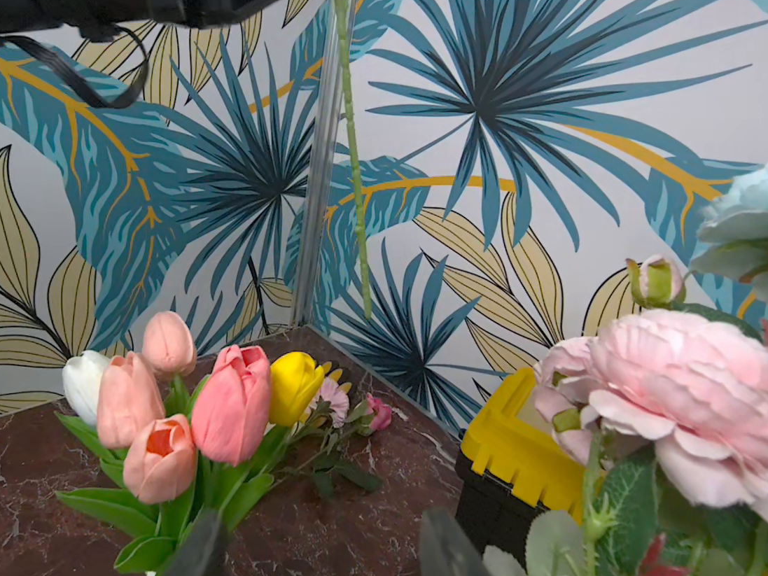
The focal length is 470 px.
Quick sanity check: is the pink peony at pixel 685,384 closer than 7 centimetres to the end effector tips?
Nope
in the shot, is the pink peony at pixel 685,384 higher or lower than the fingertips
Higher
